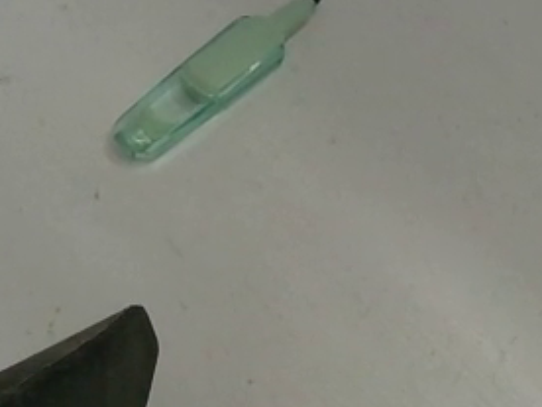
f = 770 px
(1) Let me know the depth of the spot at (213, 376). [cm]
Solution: around 28.9 centimeters
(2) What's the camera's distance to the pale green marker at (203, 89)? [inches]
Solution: around 13.0 inches
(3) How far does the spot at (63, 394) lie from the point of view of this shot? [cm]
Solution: around 11.5 centimeters
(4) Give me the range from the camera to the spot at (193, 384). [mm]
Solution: around 287 millimeters
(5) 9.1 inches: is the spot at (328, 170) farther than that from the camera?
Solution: yep
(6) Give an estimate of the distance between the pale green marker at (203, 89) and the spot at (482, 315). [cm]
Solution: around 14.9 centimeters
